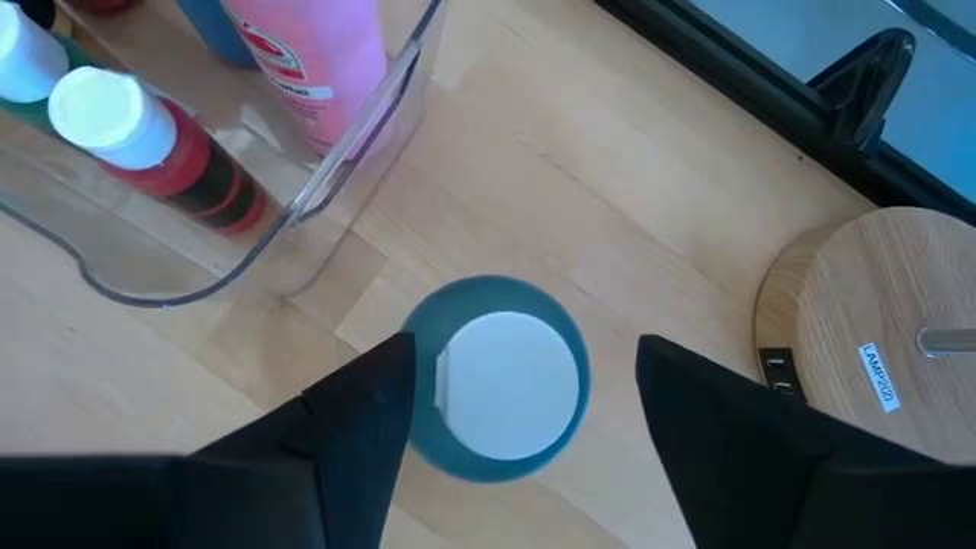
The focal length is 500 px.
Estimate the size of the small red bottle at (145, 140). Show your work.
Real size ~ 10.1 cm
Endpoints: (56, 84), (262, 213)
Size in pixels = sqrt((262 - 56)**2 + (213 - 84)**2) = 243 px
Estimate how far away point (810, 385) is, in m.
0.238
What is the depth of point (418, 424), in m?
0.109
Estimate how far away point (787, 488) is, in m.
0.062
